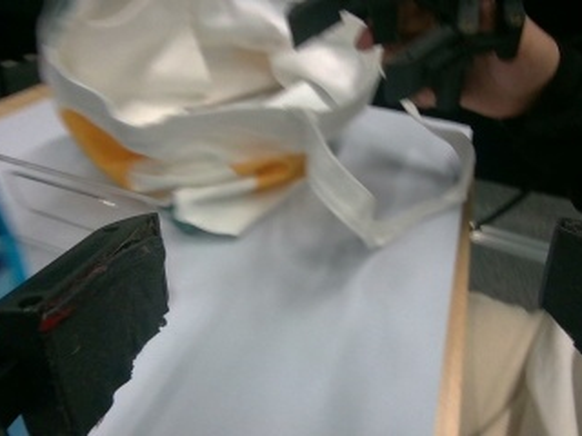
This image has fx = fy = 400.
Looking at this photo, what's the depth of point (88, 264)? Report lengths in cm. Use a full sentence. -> Along the camera's viewing axis, point (88, 264) is 6.5 cm out.
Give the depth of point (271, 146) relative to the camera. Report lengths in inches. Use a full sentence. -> Relative to the camera, point (271, 146) sits at a depth of 12.2 in.
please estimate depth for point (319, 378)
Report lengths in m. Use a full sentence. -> Point (319, 378) lies at roughly 0.230 m from the camera.
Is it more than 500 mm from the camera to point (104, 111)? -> no
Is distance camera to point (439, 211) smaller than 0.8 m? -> yes
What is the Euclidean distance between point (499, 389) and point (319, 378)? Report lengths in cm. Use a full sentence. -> The straight-line distance between point (499, 389) and point (319, 378) is 17.3 cm.
